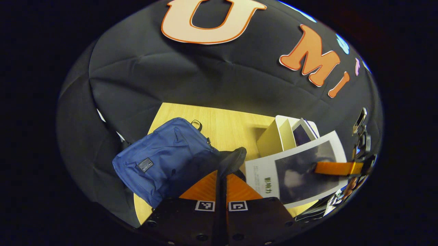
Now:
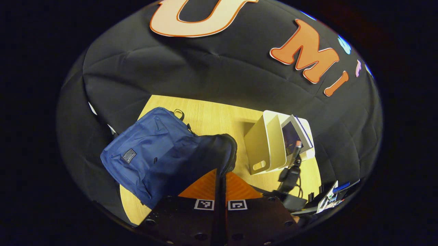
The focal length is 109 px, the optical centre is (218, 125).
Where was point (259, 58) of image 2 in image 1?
[269, 65]
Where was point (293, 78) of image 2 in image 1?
[300, 83]
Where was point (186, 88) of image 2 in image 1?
[198, 96]
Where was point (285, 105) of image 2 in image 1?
[293, 109]
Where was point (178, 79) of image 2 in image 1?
[190, 87]
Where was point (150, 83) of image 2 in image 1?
[162, 91]
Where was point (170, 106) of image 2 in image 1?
[182, 113]
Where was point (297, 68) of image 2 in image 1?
[303, 73]
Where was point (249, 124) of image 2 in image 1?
[261, 130]
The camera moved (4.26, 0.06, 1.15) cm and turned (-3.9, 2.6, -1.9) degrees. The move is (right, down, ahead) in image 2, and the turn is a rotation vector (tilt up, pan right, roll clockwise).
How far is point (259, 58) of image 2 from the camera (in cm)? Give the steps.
Match in image 1: (269, 65)
Lens distortion: too large to triangulate
Depth by eye ≈ 31.6 cm
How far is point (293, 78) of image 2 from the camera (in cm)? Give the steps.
Match in image 1: (300, 83)
Lens distortion: too large to triangulate
Depth by eye ≈ 39.0 cm
